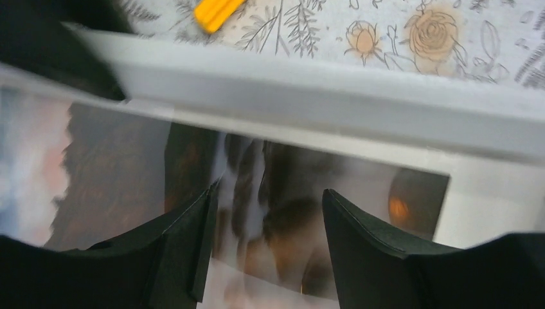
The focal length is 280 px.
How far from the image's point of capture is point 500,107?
0.363ft

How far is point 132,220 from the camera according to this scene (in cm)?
19.2

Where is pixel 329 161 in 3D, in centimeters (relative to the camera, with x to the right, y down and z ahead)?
(3.4, 0.2, 17.2)

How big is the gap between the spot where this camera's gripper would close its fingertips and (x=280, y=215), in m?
0.035

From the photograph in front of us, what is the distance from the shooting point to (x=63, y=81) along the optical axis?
0.105 metres

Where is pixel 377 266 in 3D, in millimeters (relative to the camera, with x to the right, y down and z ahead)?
(27, 28, 72)

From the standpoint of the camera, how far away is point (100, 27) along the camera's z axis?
11.9 cm

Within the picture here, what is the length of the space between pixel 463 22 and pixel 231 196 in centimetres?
17.1

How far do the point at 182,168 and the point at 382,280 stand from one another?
14.6cm

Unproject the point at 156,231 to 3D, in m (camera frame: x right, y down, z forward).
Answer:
(-0.036, 0.023, 0.085)

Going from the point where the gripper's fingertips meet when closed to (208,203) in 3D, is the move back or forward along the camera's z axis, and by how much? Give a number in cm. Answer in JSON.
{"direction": "back", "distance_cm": 1.9}

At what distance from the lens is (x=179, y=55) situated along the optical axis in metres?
0.112

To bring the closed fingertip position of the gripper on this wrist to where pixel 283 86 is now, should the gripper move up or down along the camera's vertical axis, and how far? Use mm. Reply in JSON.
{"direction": "up", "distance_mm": 47}

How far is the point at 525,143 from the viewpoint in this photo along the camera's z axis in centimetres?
12.0

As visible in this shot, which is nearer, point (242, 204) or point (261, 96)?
point (261, 96)

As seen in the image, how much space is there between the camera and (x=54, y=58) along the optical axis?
0.261ft

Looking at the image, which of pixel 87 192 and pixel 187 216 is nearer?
pixel 187 216

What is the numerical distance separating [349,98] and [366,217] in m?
0.048

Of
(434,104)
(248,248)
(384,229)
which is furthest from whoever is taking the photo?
(248,248)

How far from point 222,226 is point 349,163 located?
92 mm

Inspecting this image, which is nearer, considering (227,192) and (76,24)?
(76,24)

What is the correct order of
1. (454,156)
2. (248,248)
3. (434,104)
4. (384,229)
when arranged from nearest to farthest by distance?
(384,229) < (434,104) < (454,156) < (248,248)

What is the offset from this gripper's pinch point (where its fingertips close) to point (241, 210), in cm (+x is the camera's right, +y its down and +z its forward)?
(-1.9, 1.6, 3.2)

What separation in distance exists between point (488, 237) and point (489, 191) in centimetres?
2.7

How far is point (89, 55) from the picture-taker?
95 mm

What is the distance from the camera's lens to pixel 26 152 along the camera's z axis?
7.82 inches

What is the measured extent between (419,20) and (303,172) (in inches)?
4.39
